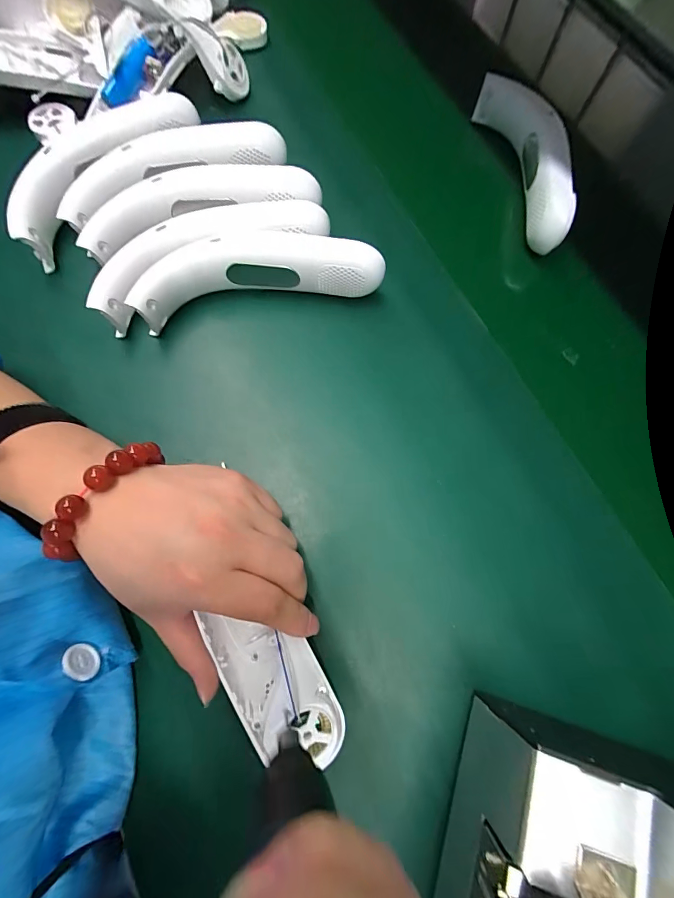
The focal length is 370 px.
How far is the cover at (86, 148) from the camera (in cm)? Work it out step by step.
Opposite edges: (172, 92), (23, 243)
True size ≈ 18.6 cm
Size in pixels = √((172 − 23)² + (243 − 92)²) = 212 px
Distance = focal length × true size / size in pixels = 370 × 18.6 / 212 = 32.5 cm
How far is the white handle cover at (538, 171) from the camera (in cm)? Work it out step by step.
Opposite edges: (486, 72), (563, 240)
True size ≈ 17.9 cm
Size in pixels = √((563 − 486)² + (240 − 72)²) = 185 px
Distance = focal length × true size / size in pixels = 370 × 17.9 / 185 = 35.8 cm
